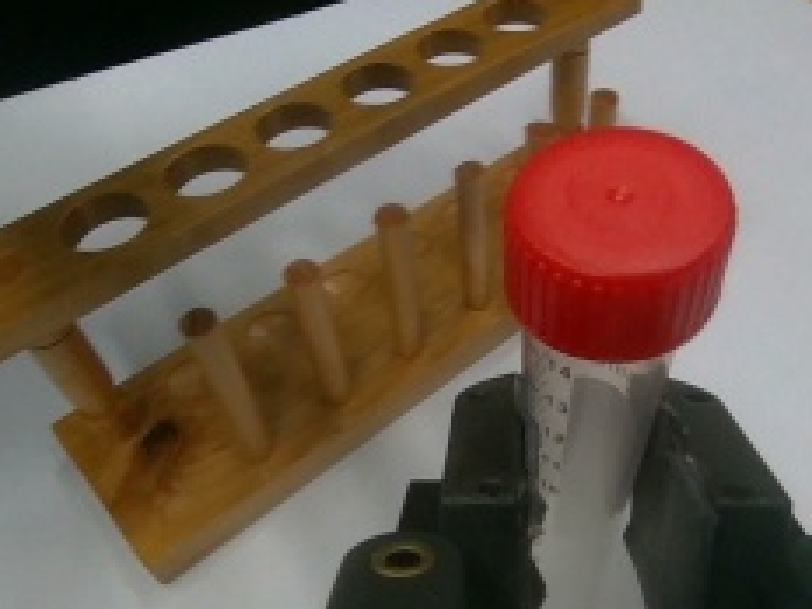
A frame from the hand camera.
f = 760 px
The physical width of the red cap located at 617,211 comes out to 19 mm.
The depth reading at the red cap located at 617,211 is 63 mm.
